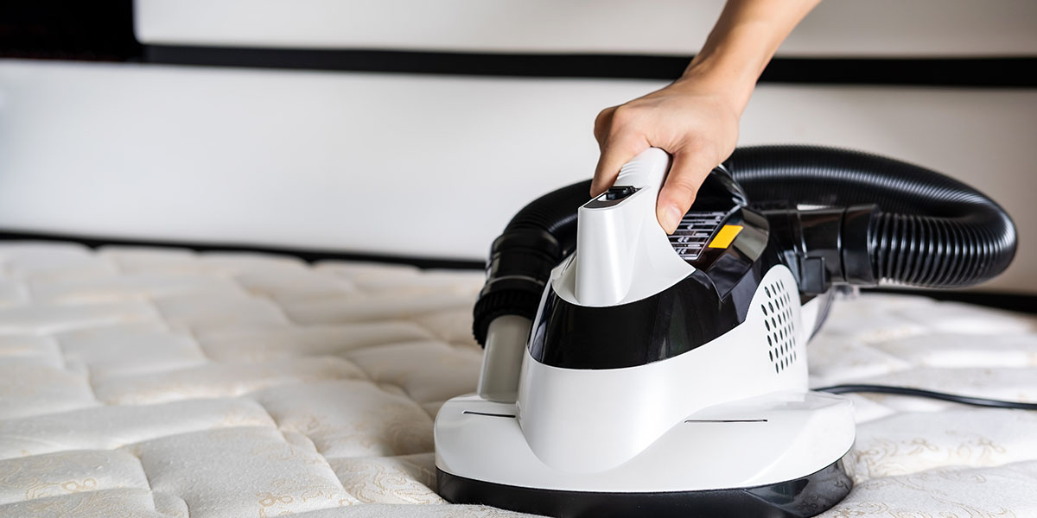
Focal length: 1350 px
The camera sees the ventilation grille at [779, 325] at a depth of 0.822 meters.
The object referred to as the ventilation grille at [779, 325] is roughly 0.055 meters long.
